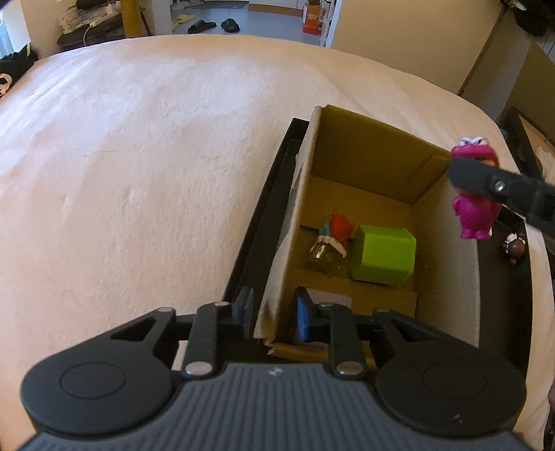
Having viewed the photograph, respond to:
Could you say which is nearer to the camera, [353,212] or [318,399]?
[318,399]

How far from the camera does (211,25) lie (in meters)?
1.481

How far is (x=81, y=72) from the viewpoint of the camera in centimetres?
40.9

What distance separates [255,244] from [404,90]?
485 millimetres

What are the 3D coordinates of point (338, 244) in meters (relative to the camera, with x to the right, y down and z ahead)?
(0.056, 0.012, 0.219)

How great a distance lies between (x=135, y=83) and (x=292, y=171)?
14.36 inches

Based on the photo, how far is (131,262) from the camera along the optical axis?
0.218m

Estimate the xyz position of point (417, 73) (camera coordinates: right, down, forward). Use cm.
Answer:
(86.9, -95.4, 116.6)

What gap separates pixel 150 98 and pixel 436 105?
1.908 ft

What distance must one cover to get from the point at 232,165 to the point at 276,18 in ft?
7.521

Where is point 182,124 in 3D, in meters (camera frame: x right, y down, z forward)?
(-0.126, -0.147, 0.318)

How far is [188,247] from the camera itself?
232 mm

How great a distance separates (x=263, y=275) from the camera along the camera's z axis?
0.739 ft

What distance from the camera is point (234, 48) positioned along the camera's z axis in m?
0.457

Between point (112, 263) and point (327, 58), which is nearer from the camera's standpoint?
point (112, 263)

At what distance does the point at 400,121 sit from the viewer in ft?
1.273

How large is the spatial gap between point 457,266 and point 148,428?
0.736 feet

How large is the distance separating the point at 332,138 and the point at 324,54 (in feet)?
1.335

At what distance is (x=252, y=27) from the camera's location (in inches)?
61.35

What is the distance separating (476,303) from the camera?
14.0 cm

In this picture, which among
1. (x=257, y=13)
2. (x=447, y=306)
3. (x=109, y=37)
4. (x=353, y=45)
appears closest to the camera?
(x=447, y=306)

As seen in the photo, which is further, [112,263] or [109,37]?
[109,37]

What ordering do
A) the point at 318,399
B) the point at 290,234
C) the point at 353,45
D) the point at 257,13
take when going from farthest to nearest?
the point at 257,13 > the point at 353,45 > the point at 290,234 > the point at 318,399
